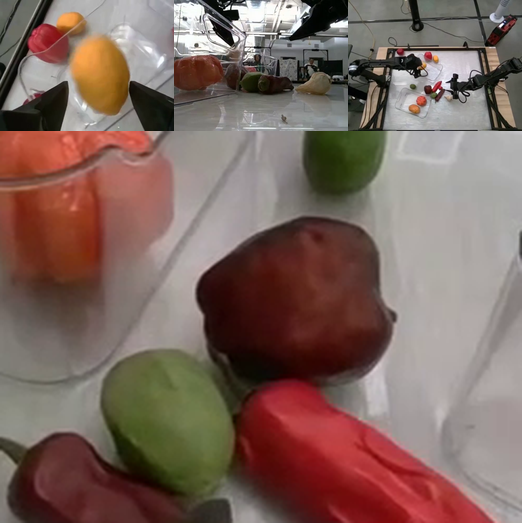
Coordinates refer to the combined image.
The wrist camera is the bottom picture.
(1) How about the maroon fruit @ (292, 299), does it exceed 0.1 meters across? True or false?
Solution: false
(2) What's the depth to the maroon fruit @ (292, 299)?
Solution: I'd say 0.246 meters.
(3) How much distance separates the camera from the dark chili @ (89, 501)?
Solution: Around 0.212 meters.
